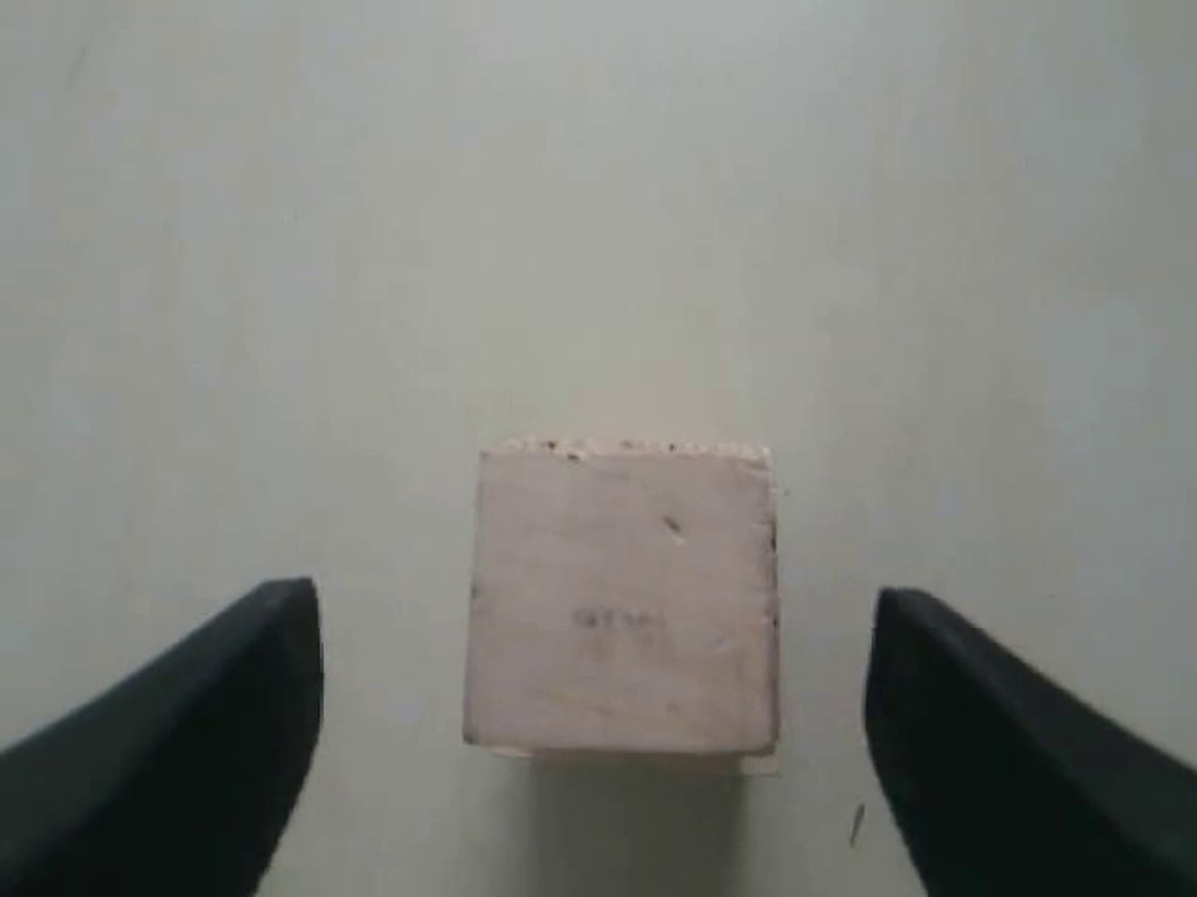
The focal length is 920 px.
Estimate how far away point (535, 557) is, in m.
0.12
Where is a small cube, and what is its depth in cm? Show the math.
Position in the image: (623, 598)
Edges: (469, 596), (779, 606)
Apparent size = √((779 - 469)² + (606 - 596)²) = 310 px
Actual size ≈ 4.1 cm
Distance from the camera = focal length × actual size / apparent size = 920 × 4.1 / 310 = 12.2 cm
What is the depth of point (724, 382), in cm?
35.9
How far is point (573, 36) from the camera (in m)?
0.40
